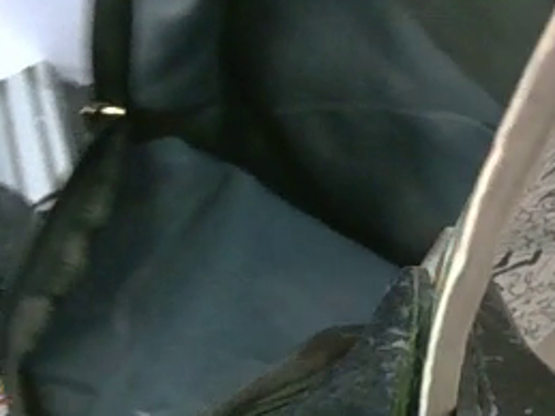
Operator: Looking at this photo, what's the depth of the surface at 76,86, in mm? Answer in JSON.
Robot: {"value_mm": 924}
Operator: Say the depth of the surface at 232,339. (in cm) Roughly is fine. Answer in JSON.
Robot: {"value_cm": 35}
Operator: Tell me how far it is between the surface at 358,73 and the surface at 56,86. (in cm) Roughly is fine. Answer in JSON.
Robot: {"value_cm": 60}
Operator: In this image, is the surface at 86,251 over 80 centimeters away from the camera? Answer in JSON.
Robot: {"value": false}
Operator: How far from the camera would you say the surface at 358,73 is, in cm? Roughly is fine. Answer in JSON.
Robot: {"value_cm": 36}
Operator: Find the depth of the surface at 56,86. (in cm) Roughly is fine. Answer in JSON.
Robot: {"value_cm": 91}
